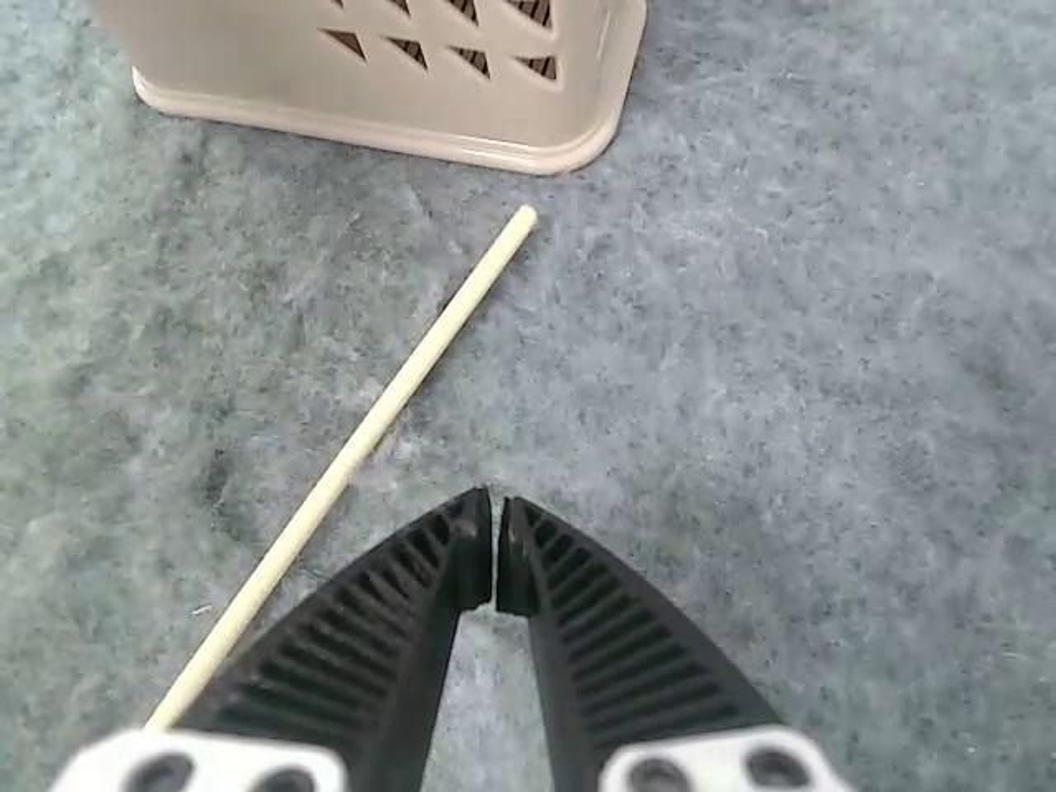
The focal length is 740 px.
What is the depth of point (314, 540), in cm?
17.0
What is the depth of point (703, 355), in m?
0.18
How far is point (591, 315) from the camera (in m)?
0.18
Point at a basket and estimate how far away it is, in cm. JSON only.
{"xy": [500, 83], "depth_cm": 17.7}
